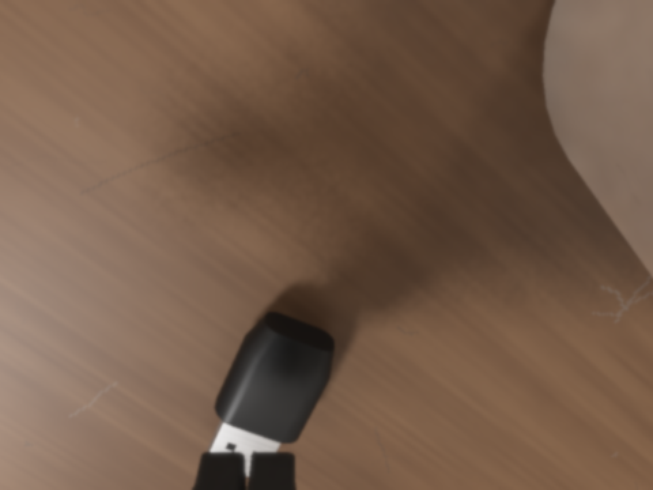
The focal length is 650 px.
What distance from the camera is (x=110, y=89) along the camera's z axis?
0.106 metres

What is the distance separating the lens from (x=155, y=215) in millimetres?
115

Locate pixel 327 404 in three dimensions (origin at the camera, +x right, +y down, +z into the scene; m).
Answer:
(0.000, 0.032, 0.131)

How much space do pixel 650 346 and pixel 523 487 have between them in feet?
0.133

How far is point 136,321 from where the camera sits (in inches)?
4.83

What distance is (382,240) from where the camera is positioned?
0.118 m

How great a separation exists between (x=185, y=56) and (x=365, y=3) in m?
0.030

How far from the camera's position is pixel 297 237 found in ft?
0.384

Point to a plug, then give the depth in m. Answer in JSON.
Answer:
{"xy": [272, 385], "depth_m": 0.117}

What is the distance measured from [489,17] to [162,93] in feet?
0.176

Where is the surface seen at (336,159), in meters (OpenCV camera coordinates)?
(0.002, -0.015, 0.112)

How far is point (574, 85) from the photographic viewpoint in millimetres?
87

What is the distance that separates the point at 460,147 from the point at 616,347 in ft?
0.170

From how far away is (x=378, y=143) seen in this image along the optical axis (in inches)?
4.37

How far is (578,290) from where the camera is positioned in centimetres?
12.3
